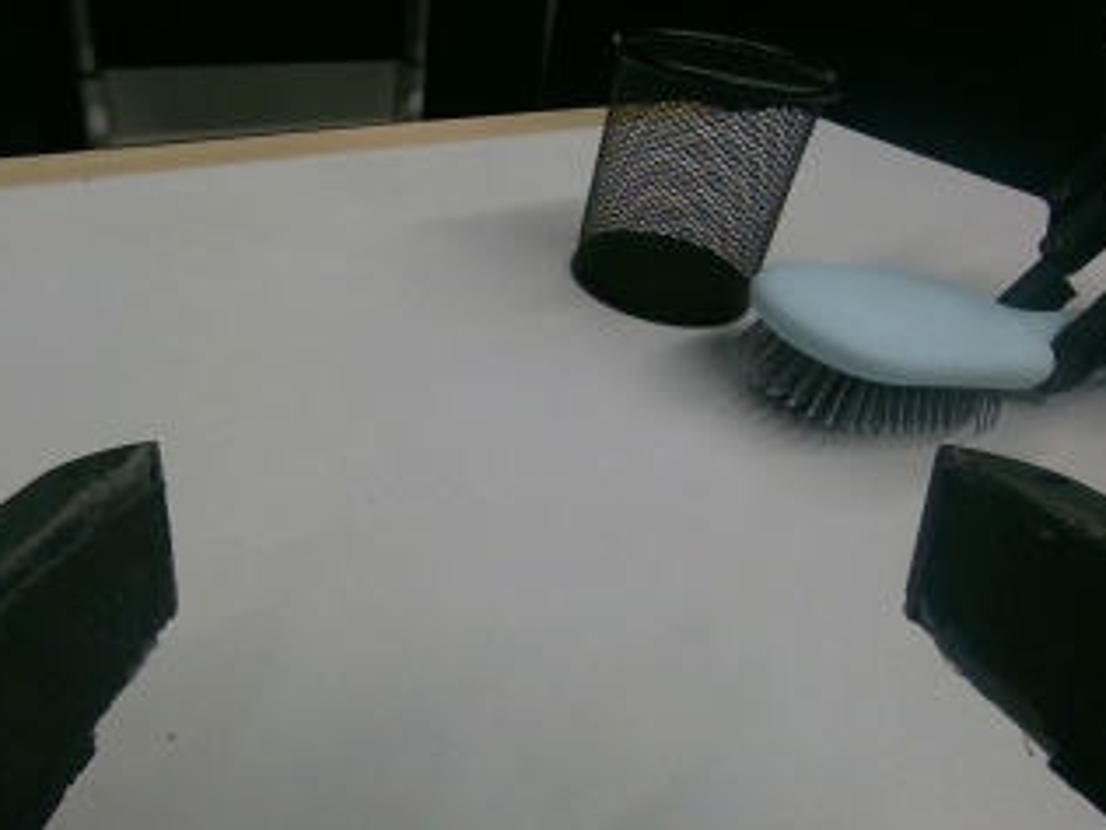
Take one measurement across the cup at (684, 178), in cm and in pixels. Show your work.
Real span ≈ 7.5 cm
Endpoints: (599, 161), (784, 198)
Span in pixels = √((784 - 599)² + (198 - 161)²) = 189 px
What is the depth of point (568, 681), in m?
0.174
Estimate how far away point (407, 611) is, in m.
0.184
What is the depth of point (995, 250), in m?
0.451
